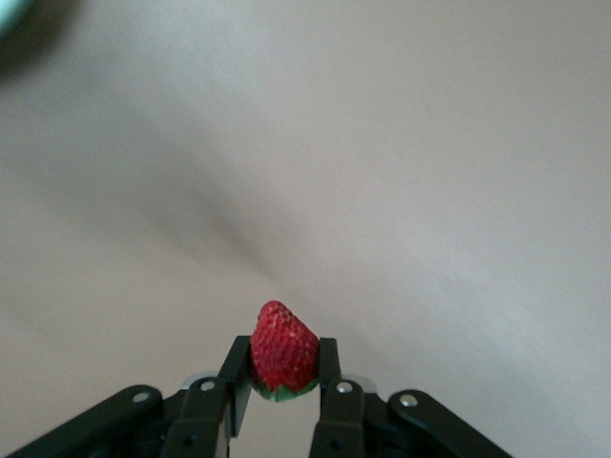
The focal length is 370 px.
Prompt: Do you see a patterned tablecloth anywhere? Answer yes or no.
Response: no

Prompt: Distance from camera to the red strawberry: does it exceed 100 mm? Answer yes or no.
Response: yes

